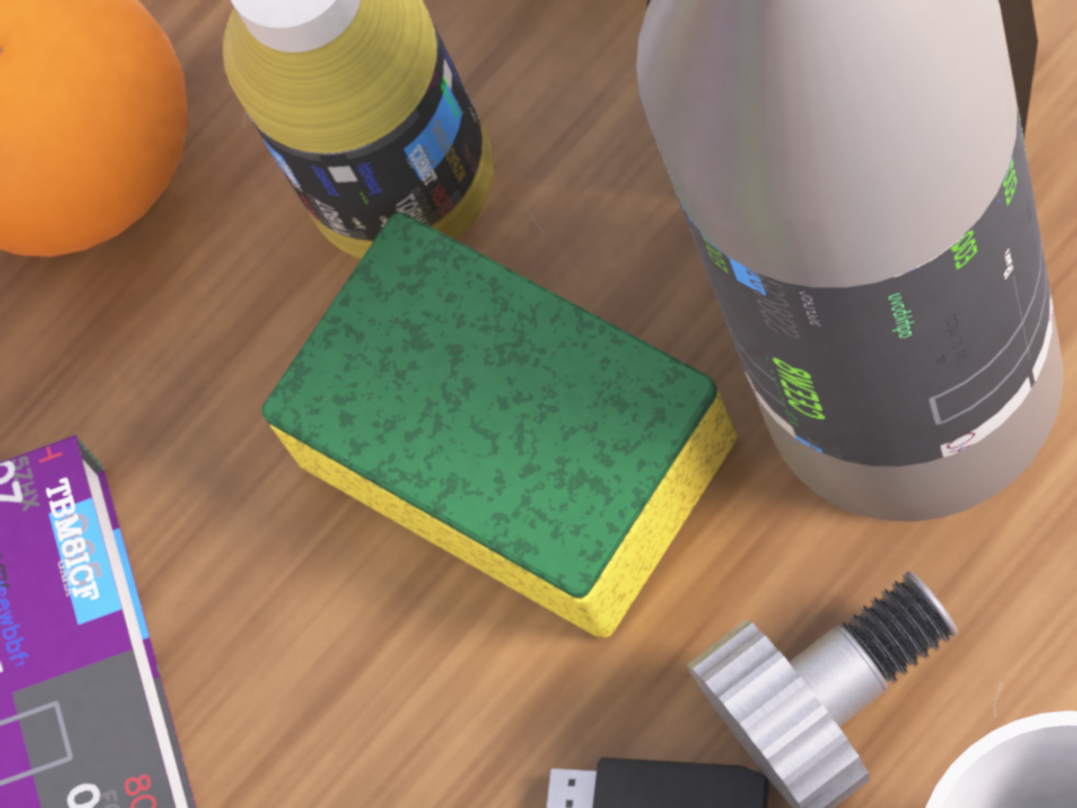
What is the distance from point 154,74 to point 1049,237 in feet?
0.760

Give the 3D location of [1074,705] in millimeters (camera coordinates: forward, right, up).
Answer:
(899, 129, -73)

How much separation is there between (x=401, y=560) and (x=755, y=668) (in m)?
0.117

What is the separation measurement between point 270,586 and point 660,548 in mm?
102

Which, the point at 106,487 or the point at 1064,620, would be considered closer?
the point at 1064,620

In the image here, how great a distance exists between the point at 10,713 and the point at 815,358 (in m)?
0.233

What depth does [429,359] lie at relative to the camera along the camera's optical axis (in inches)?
36.33

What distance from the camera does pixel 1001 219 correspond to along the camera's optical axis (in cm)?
79.9

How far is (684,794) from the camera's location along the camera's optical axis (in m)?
0.899

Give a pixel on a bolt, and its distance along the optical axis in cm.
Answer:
(818, 689), 87.8 cm

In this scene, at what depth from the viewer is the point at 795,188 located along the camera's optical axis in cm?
74.9

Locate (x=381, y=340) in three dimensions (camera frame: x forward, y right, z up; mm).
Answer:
(927, -39, 16)

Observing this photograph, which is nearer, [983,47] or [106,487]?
[983,47]

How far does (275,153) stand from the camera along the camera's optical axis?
931 mm

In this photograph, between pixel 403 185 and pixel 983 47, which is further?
pixel 403 185

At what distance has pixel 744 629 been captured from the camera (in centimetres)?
88.1

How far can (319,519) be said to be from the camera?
3.134 ft

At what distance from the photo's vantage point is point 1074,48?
3.155 feet
